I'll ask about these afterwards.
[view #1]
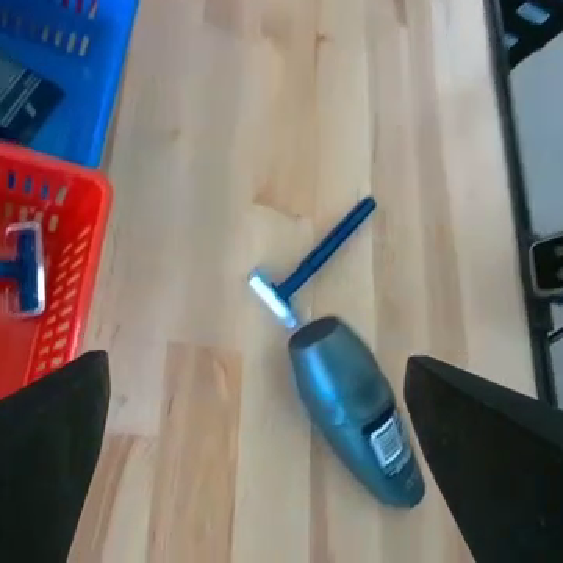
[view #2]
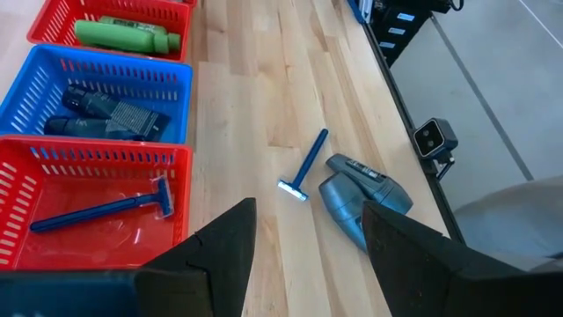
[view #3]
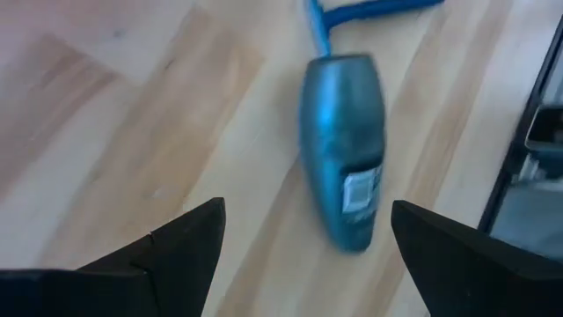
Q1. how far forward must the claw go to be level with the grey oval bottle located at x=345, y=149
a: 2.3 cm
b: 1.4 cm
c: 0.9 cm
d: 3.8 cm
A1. d

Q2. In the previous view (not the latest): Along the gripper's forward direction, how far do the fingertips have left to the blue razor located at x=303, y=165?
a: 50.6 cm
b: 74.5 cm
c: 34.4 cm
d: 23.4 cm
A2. d

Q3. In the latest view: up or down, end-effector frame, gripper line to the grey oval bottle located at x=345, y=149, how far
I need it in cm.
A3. 1.2 cm up

